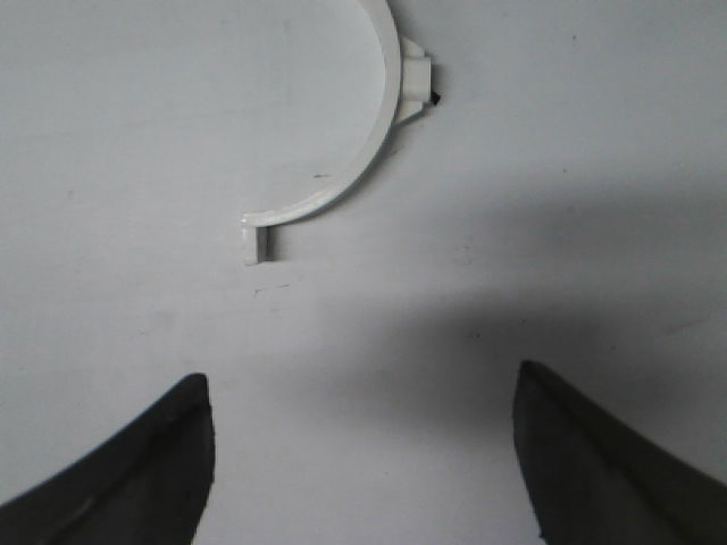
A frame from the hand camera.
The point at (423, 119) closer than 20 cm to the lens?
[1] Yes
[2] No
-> 2
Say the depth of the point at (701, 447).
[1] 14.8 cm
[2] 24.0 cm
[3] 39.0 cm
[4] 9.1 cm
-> 2
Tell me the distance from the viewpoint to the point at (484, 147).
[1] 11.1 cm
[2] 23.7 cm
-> 2
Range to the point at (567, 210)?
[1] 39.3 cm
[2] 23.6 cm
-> 2
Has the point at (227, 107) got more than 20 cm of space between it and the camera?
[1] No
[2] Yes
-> 2
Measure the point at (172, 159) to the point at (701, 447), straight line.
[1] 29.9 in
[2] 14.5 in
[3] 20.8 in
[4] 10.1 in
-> 4
